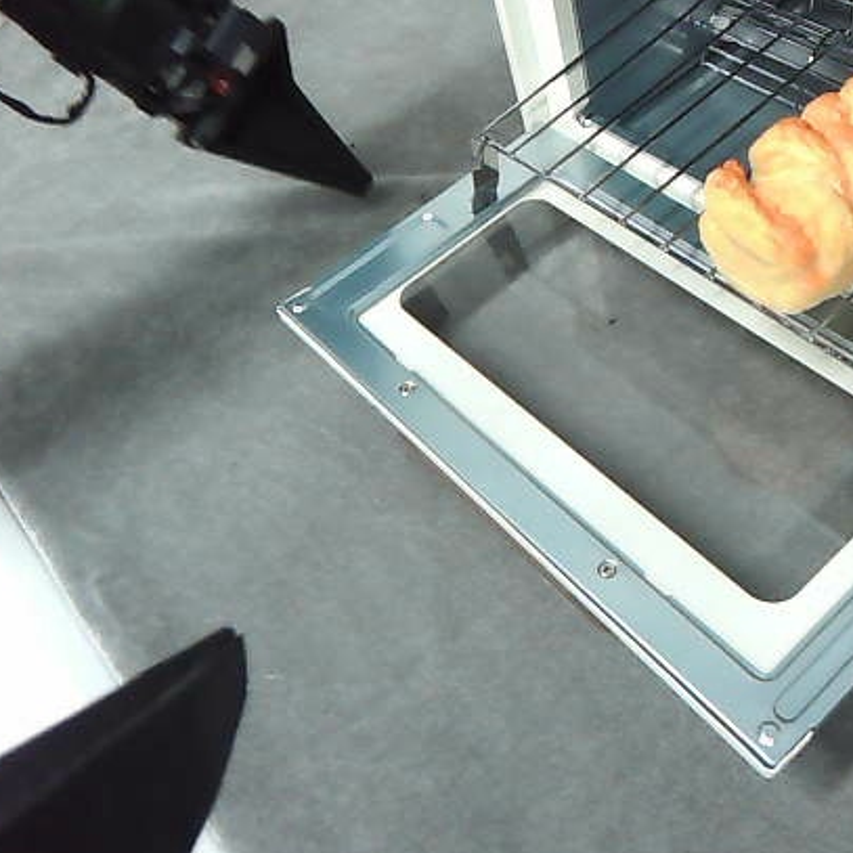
| fingertips to the oven | 28.0 cm |
| fingertips to the rack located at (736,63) | 44.6 cm |
